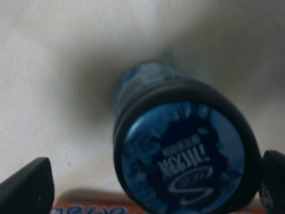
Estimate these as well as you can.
Q1. Tell me the end-effector-frame translation to the small blue jar at (185, 156).
A1. 0.9 centimeters right, 2.8 centimeters up and 2.8 centimeters back

